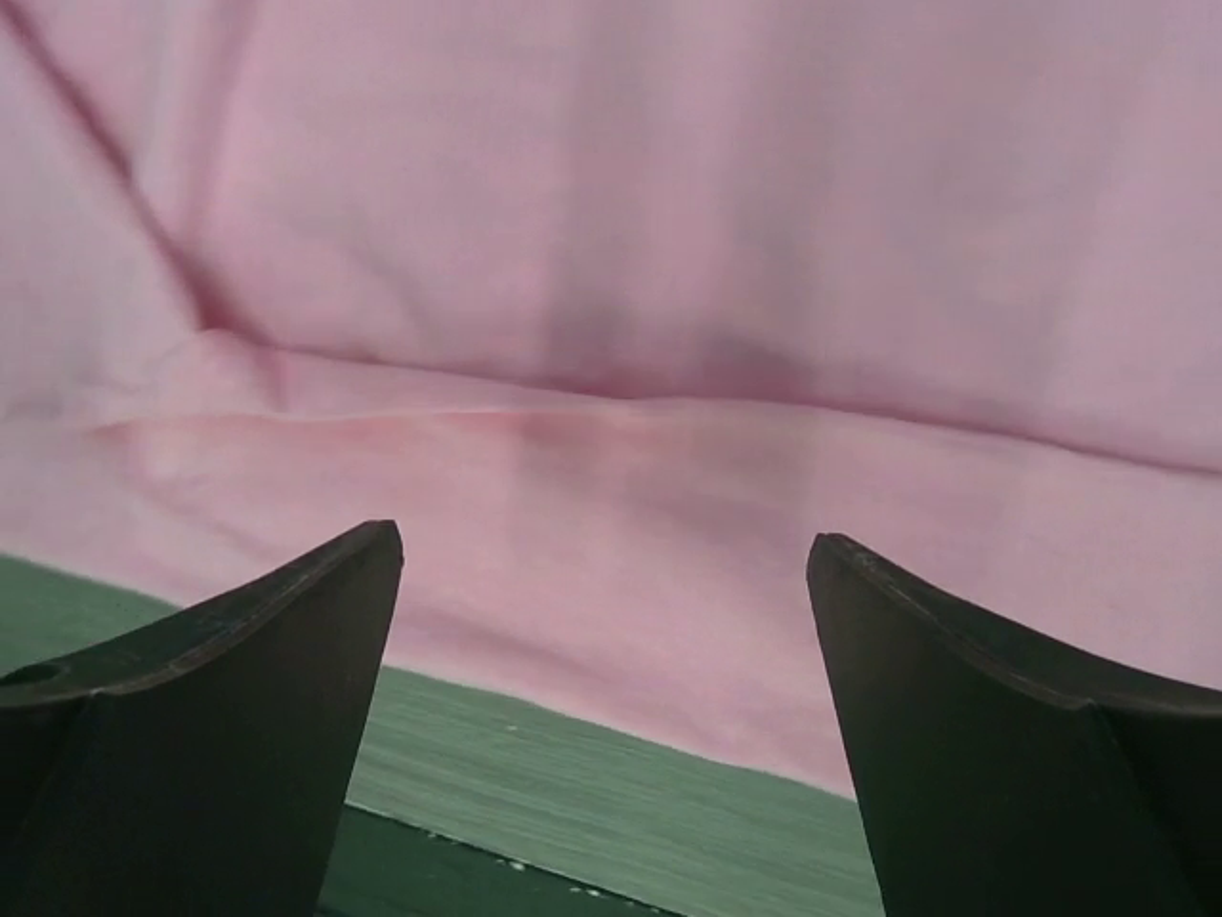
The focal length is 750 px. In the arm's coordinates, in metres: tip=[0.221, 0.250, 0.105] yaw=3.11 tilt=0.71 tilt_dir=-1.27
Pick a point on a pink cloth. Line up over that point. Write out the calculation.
Pink cloth: at (621, 295)
Going straight down, the gripper lands at: (681, 458)
Offset right in the image ≈ -0.020 m
Offset up in the image ≈ 0.050 m
Image right, in the arm's axes = (cos(yaw), sin(yaw)) = (cos(3.11), sin(3.11)) = (-1.000, 0.032)
Image up, in the arm's axes = (-sin(yaw), cos(yaw)) = (-0.032, -1.000)
Move = offset right · image right + offset up · image up = -0.020 · (-1.000, 0.032) + 0.050 · (-0.032, -1.000) = (0.018, -0.051) m
Target = tip + move = (0.221, 0.250) + (0.018, -0.051) = (0.239, 0.199) m
Distance to move = √(0.018² + (-0.051)²) = 0.054 m
Lined up to begin with (within 0.02 m)? 0.054 ≥ 0.02, so no
